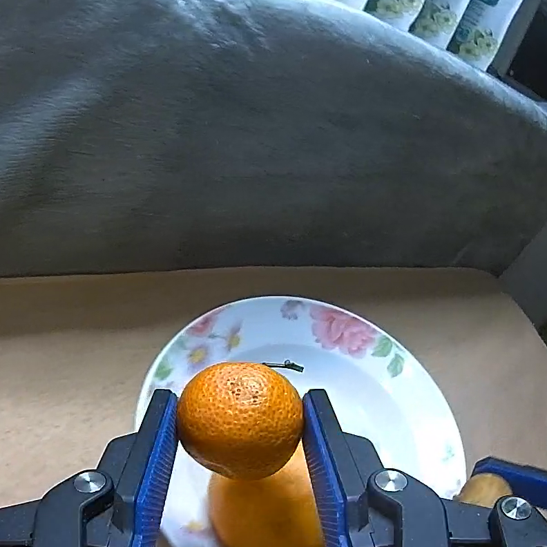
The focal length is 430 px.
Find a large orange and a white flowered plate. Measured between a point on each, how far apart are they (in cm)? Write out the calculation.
Large orange: at (239, 414), depth ~ 10.4 cm
White flowered plate: at (385, 398), depth ~ 24.4 cm
Gap in the image plane ~ 9.5 cm
Depth gap = 24.4 - 10.4 = 14.0 cm
Total distance = sqrt(gap in the image plane**2 + depth gap**2) = sqrt(9.5**2 + 14.0**2) = 16.9 cm
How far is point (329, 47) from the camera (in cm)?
18.5
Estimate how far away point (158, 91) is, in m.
0.170
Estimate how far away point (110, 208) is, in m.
0.204
